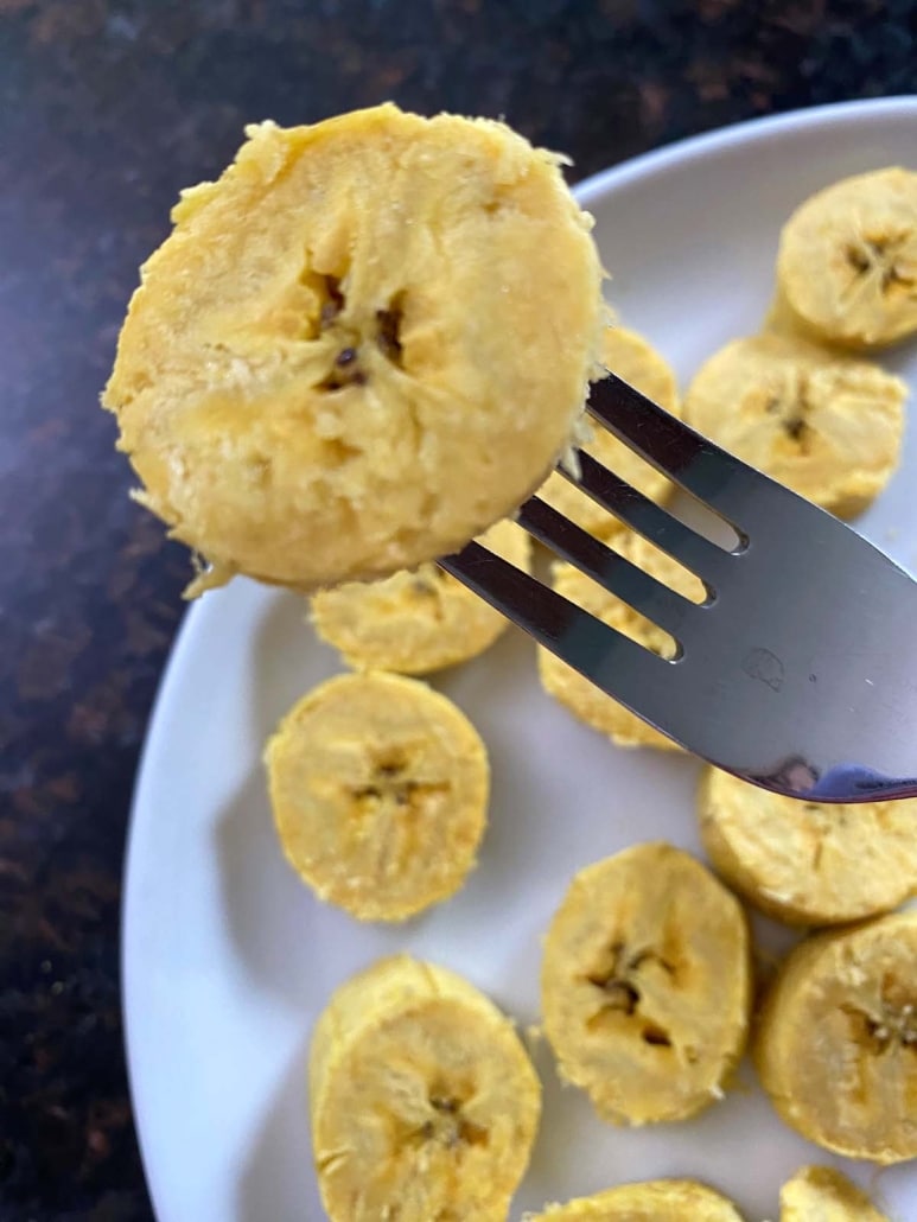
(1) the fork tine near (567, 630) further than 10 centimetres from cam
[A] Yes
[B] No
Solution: A
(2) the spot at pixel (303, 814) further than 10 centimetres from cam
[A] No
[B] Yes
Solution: B
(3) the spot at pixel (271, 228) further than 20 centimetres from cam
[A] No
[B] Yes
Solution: A
